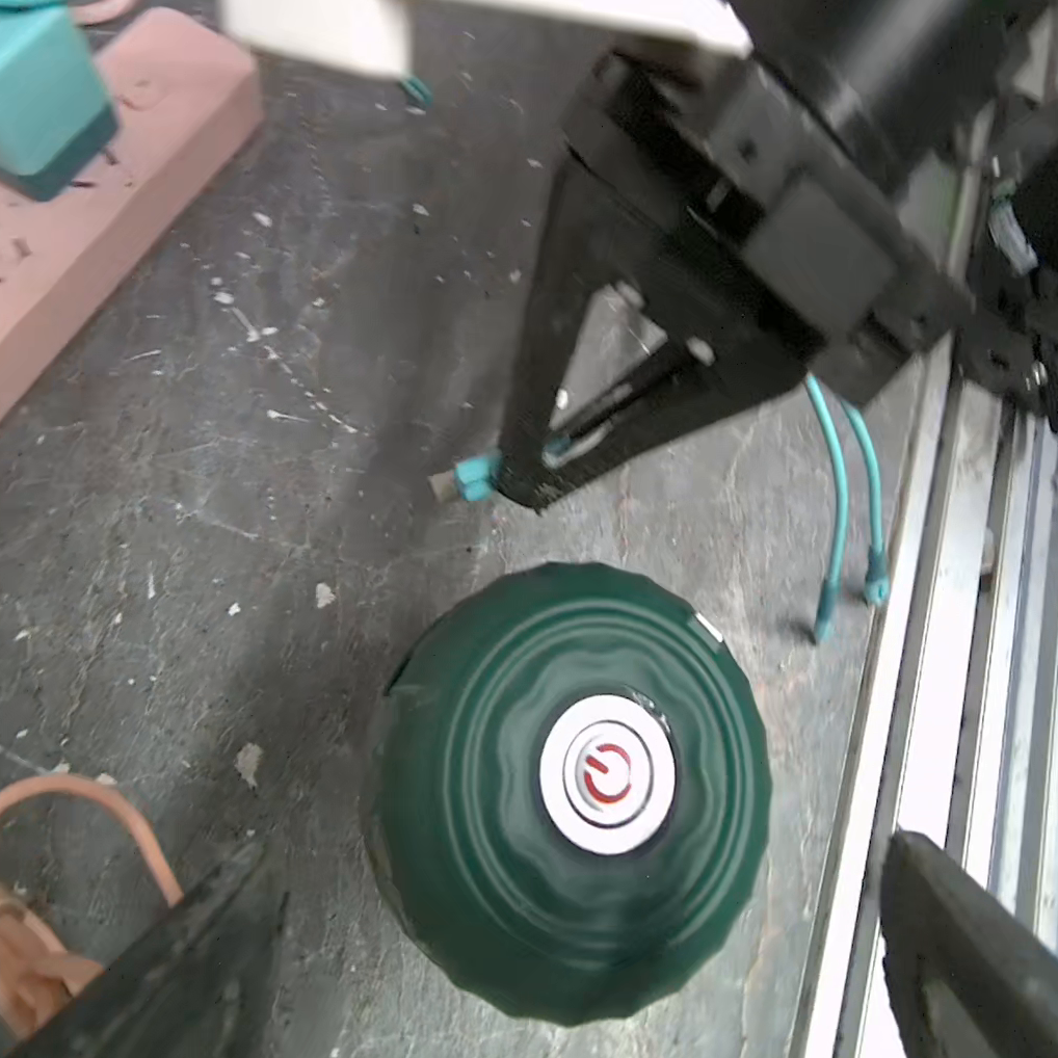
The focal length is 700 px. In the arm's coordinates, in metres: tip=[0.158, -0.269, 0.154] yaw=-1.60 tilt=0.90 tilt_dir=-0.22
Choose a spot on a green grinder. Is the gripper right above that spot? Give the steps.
Green grinder: at (569, 791)
Spot straight below the gripper: (546, 870)
Gap right in the image ≈ 0.004 m
Gap up in the image ≈ 0.011 m
Image right, in the arm's axes = (cos(yaw), sin(yaw)) = (cos(-1.60), sin(-1.60)) = (-0.029, -1.000)
Image up, in the arm's axes = (-sin(yaw), cos(yaw)) = (1.000, -0.029)
Move = gap right * image right + gap up * image up = 0.004 * (-0.029, -1.000) + 0.011 * (1.000, -0.029) = (0.011, -0.004) m
New position = tip + move = (0.158, -0.269) + (0.011, -0.004) = (0.169, -0.273) m
Length of the move = sqrt(0.011^2 + (-0.004)^2) = 0.012 m
Lined up (within 0.02 m)? 0.012 < 0.02, so yes
